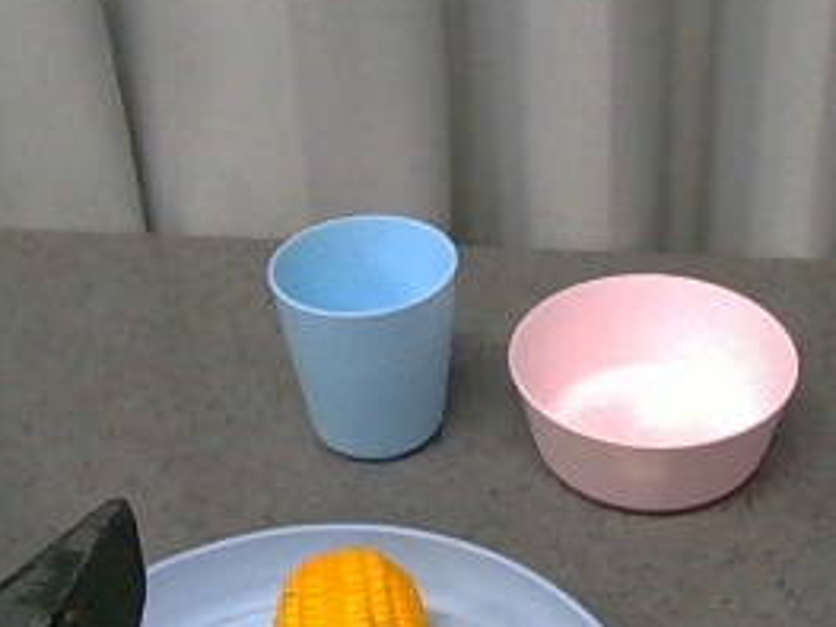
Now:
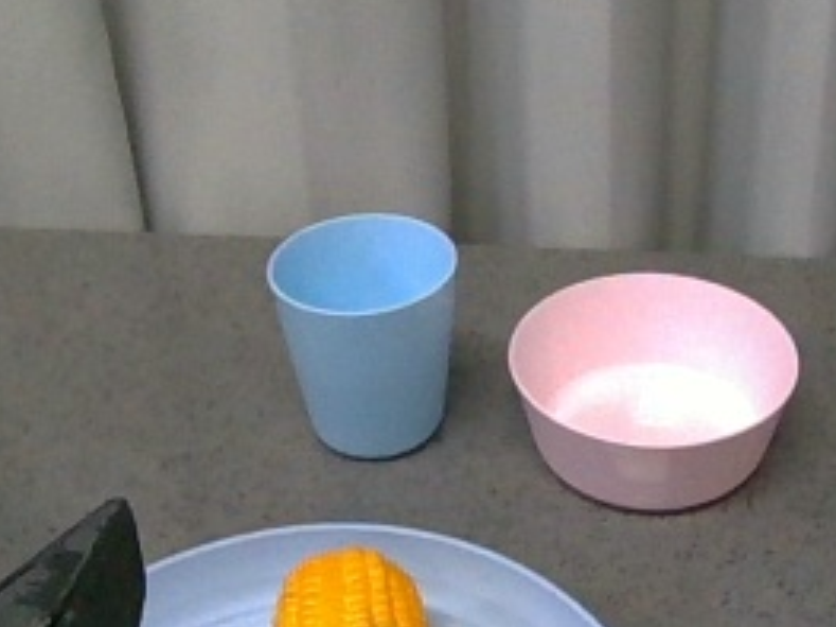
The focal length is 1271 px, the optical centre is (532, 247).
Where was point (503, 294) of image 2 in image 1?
[504, 295]
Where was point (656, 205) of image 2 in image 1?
[656, 207]
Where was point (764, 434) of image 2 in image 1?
[763, 435]
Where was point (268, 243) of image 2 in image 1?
[269, 244]
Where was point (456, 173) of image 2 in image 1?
[456, 175]
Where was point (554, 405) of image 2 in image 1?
[555, 406]
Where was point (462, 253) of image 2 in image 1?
[463, 254]
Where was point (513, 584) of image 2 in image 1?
[513, 584]
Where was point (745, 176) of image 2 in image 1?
[745, 178]
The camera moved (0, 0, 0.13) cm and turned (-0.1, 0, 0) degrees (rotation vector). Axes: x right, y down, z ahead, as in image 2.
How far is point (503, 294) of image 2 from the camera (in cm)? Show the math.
Same point in image 1: (504, 295)
Lens distortion: small
Without the rotation = (504, 295) rotated by (0.1, 0, 0) degrees = (504, 293)
Parallax in x = 504 − 503 = 1 px, too small to triangulate
Depth by eye ≈ 64.9 cm
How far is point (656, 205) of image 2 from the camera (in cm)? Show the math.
Same point in image 1: (656, 207)
Lens distortion: small
Without the rotation = (656, 207) rotated by (0.1, 0, 0) degrees = (656, 205)
Parallax in x = 656 − 656 = 0 px, too small to triangulate
Depth by eye ≈ 69.9 cm
